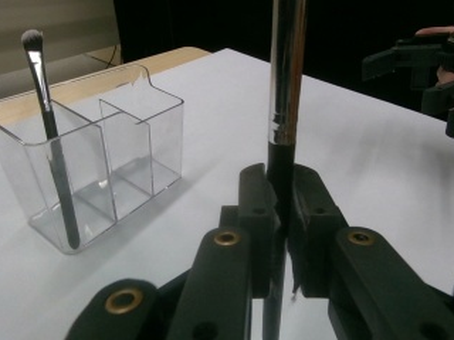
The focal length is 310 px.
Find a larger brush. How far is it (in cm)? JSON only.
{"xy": [33, 36], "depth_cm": 20.4}
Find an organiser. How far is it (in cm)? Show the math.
Position in the image: (84, 174)
Edge pixels: (11, 187), (182, 107)
Size in pixels = √((182 − 11)² + (187 − 107)²) = 189 px
Actual size ≈ 13.6 cm
Distance from the camera = focal length × actual size / size in pixels = 310 × 13.6 / 189 = 22.3 cm
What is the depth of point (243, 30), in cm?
112.9
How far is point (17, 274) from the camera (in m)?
0.212
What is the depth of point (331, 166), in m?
0.371
